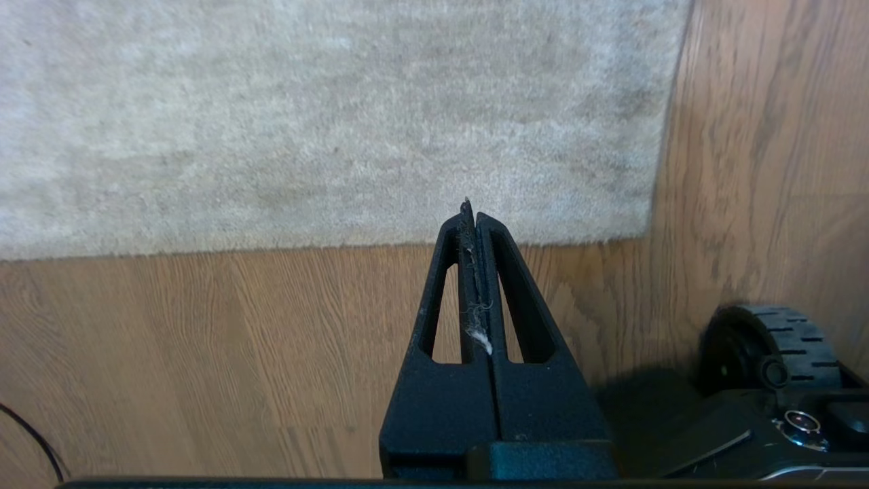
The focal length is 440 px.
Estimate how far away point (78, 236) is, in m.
0.522
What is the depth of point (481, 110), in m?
0.443
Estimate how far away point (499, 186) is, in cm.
47.0
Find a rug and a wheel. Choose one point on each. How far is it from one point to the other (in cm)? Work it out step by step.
Rug: at (252, 124), depth ≈ 45.8 cm
Wheel: at (755, 333), depth ≈ 46.5 cm
Offset in the image plane ≈ 57.7 cm
Depth offset = 46.5 - 45.8 = 0.7 cm
Distance = sqrt(offset in the image plane^2 + depth offset^2) = sqrt(57.7^2 + 0.7^2) = 57.7 cm
